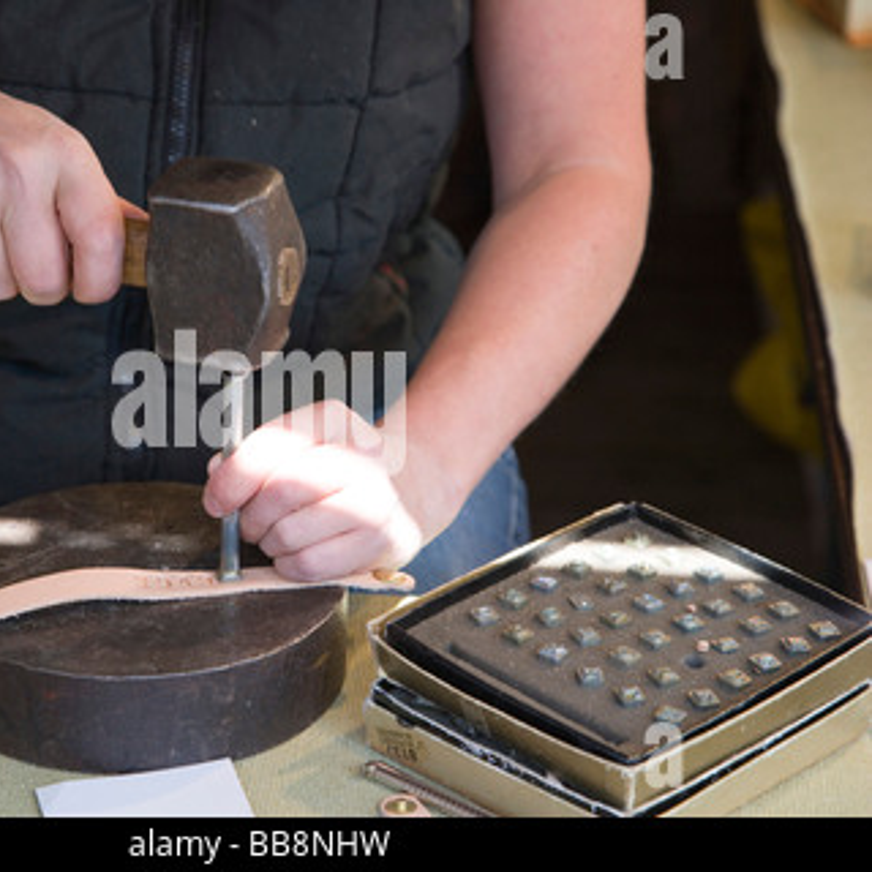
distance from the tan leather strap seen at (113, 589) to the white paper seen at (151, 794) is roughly 105 millimetres
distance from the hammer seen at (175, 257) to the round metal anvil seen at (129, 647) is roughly 173 millimetres
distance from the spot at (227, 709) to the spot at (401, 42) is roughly 466 millimetres
